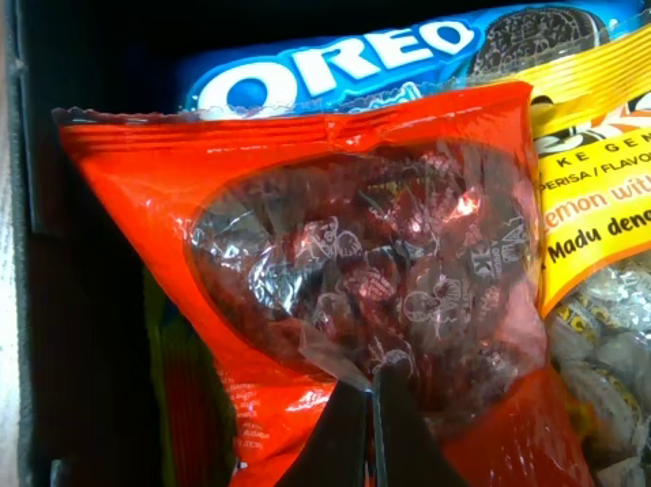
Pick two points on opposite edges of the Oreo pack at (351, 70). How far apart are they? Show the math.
Actual size ≈ 13.4 cm
Opposite edges: (180, 97), (635, 27)
Apparent size = √((635 - 180)² + (97 - 27)²) = 460 px
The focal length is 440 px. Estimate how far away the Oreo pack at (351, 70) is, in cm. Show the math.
Distance from the camera = focal length × actual size / apparent size = 440 × 13.4 / 460 = 12.8 cm
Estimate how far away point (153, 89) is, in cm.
13.0
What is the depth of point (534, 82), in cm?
12.5
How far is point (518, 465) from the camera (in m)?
0.089
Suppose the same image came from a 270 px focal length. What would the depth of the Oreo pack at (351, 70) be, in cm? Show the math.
Distance from the camera = focal length × actual size / apparent size = 270 × 13.4 / 460 = 7.9 cm
